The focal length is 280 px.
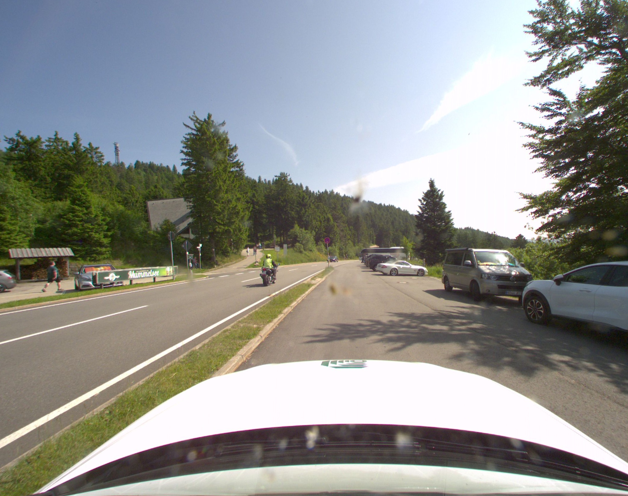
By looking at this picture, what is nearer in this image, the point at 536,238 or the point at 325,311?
the point at 325,311

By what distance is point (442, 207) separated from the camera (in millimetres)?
34948

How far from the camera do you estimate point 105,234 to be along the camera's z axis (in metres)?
33.3

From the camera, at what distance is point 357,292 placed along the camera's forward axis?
465 inches

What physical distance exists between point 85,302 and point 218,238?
28.3 meters

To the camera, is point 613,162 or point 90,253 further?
point 90,253

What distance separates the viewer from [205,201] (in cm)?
3727

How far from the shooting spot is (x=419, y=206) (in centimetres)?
3723

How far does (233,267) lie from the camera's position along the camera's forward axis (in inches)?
1550

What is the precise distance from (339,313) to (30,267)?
33.3 meters

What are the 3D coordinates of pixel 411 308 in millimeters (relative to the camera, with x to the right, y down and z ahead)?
(2827, 1735, 7793)

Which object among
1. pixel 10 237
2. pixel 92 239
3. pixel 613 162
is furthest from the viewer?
pixel 92 239

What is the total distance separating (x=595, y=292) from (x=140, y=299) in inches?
521

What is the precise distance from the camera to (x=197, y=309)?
828 centimetres

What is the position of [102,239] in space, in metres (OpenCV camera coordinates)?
(-22.56, -0.86, 32.63)

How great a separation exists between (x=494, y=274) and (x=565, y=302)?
3.91 m

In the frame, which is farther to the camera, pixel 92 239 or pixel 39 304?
pixel 92 239

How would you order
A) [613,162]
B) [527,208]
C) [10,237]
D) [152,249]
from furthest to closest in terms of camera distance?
[152,249] > [10,237] > [527,208] > [613,162]

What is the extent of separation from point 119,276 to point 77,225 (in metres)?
22.0

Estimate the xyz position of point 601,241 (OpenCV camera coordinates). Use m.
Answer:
(8.38, -0.19, 7.38)

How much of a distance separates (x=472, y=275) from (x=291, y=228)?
70247 millimetres

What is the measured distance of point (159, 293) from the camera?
12513 mm

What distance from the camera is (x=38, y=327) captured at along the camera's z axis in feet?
22.5
